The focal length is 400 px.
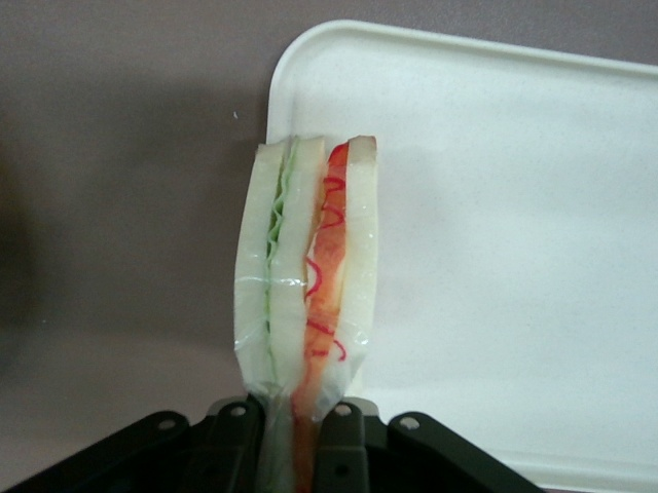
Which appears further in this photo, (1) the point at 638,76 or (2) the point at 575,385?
(2) the point at 575,385

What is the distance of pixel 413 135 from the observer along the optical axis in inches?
7.85

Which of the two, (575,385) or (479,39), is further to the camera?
(575,385)

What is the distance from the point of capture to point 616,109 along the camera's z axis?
195mm

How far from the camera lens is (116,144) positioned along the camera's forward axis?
0.203 meters

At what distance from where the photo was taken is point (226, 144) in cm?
20.3

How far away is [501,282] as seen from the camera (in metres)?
0.231

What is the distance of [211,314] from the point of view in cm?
24.1

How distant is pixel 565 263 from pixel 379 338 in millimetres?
116

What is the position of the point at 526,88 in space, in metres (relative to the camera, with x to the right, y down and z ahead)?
(0.094, -0.079, 0.191)

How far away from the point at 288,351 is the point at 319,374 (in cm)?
1.1

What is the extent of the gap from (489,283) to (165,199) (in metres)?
0.189

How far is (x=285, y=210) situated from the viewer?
0.132 meters

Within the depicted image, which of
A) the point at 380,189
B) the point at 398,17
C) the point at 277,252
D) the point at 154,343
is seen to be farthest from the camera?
the point at 154,343

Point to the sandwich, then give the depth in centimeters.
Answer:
(303,298), 11.8 centimeters

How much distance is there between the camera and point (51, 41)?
0.185 meters

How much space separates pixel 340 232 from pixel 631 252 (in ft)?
0.634

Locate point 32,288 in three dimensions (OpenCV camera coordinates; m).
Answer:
(-0.177, 0.021, 0.234)
